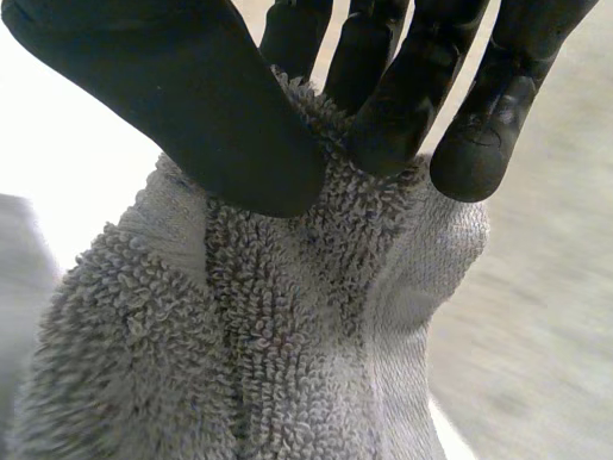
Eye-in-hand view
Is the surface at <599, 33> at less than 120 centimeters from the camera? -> yes
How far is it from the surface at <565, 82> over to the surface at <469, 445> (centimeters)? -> 42.9
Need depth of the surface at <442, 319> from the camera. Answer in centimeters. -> 56.8
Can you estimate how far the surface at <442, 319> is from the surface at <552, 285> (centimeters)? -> 13.0
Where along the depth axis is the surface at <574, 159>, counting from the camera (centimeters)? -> 51.2
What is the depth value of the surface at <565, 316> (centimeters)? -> 50.8
